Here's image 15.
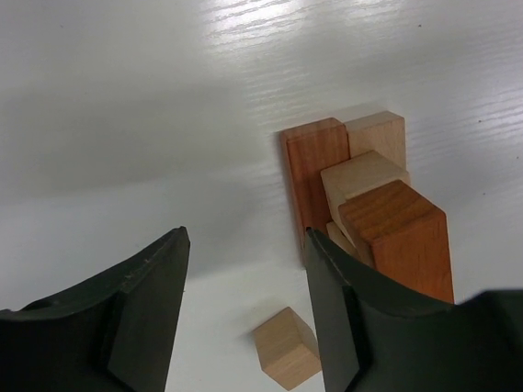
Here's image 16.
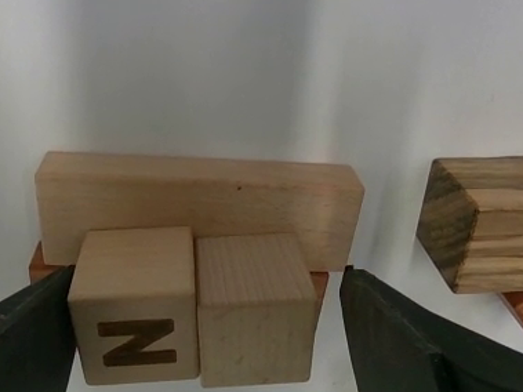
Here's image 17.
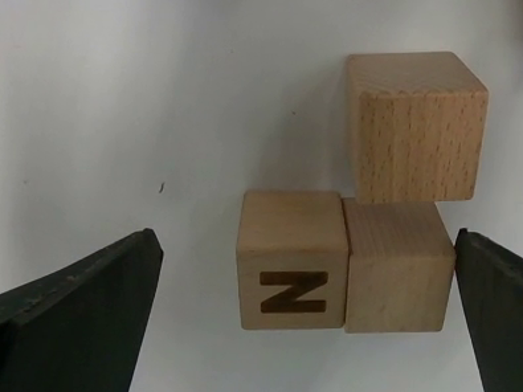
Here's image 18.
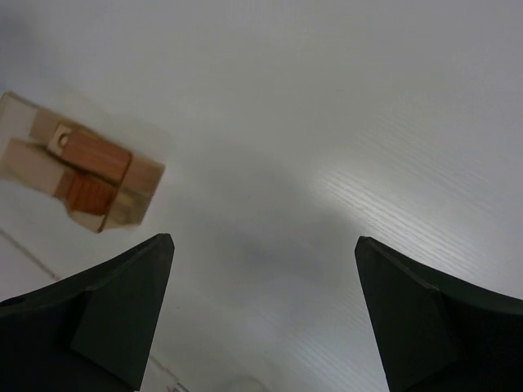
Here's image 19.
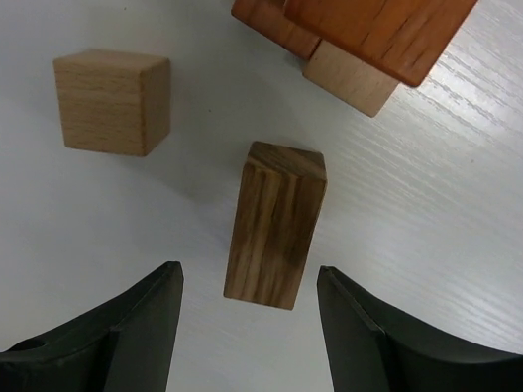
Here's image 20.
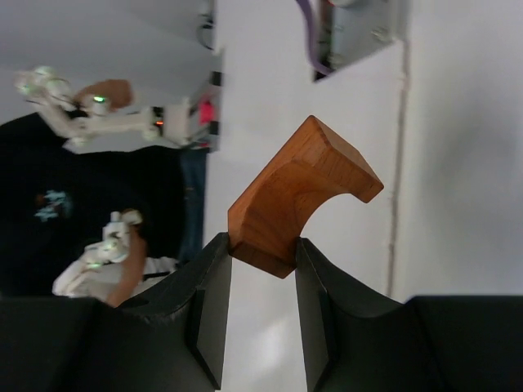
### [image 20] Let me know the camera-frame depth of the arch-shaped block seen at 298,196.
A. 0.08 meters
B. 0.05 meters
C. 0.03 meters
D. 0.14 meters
D

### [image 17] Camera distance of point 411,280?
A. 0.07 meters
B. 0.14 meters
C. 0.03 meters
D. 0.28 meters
B

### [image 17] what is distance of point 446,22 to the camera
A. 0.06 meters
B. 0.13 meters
B

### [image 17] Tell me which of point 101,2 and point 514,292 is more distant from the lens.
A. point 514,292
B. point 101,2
B

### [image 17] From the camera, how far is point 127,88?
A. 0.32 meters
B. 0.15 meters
B

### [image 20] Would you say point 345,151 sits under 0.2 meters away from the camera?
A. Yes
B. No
A

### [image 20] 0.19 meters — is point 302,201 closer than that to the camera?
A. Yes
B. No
A

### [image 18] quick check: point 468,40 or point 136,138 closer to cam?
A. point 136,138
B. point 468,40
B

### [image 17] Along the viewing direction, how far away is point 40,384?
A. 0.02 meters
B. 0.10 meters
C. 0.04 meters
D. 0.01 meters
B

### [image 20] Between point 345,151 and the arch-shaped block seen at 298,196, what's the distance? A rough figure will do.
0.03 meters

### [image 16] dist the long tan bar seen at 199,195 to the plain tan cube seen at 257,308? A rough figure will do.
0.04 meters

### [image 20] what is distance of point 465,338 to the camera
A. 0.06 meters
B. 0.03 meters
B

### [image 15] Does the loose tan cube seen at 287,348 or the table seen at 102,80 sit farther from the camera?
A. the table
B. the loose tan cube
B

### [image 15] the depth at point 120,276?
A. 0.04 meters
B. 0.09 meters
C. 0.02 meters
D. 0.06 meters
B

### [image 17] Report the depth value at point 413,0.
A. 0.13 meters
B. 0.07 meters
A

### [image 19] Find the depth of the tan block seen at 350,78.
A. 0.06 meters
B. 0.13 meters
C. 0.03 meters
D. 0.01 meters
B

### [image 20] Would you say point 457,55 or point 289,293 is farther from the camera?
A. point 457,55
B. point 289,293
B

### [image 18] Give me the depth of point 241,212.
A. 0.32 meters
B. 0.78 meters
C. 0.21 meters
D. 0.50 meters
A

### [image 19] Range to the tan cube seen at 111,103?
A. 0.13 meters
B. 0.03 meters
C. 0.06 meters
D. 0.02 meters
A

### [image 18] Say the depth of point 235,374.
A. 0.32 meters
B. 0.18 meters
A

